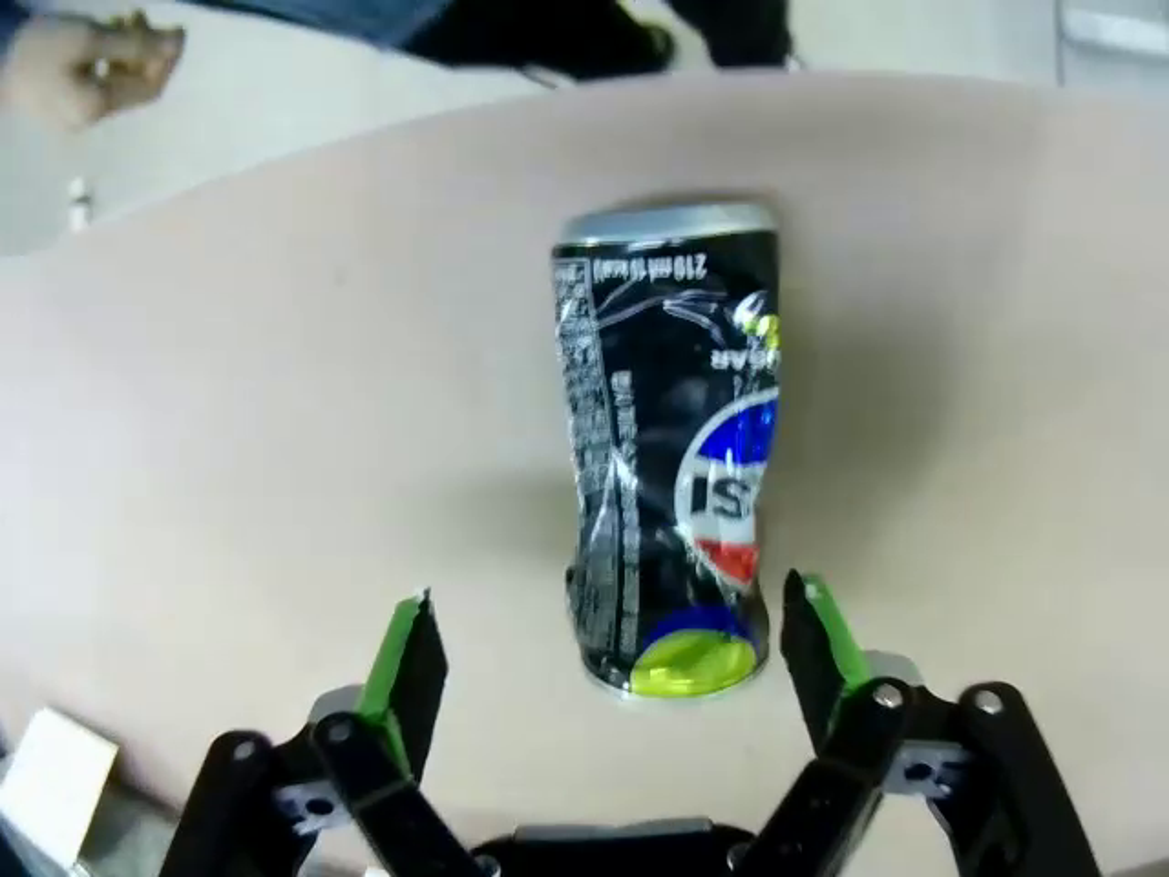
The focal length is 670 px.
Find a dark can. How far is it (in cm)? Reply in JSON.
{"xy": [667, 291], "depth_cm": 13.2}
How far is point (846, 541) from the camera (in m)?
0.18
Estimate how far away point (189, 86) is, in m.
1.14
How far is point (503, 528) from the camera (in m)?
0.21
